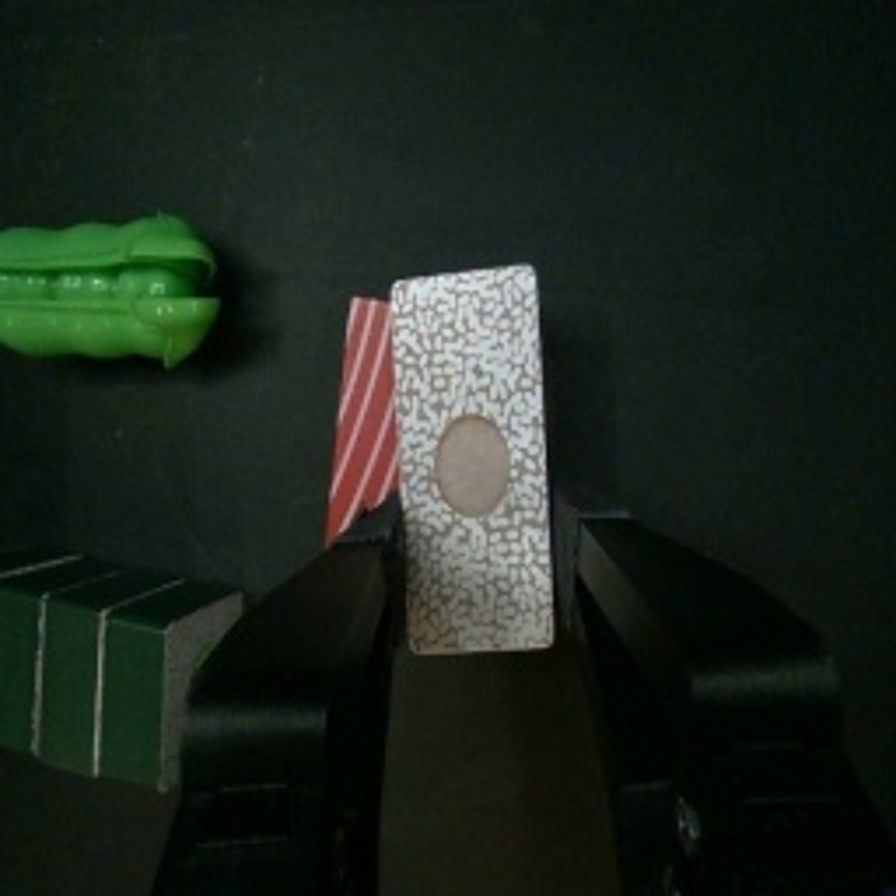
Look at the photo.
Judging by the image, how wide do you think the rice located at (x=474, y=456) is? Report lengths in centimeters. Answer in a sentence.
A grasp on the rice located at (x=474, y=456) requires a jaw opening of about 3.4 cm.
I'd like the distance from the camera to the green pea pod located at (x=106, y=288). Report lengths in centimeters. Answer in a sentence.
Looking through the camera, the green pea pod located at (x=106, y=288) is about 17.3 cm away.
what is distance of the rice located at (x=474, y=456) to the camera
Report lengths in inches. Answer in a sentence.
The rice located at (x=474, y=456) lies at roughly 5.1 in from the camera.
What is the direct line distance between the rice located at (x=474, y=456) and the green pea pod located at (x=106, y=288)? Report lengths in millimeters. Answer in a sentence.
In the real scene, the rice located at (x=474, y=456) and the green pea pod located at (x=106, y=288) are separated by 129 mm, point to point.
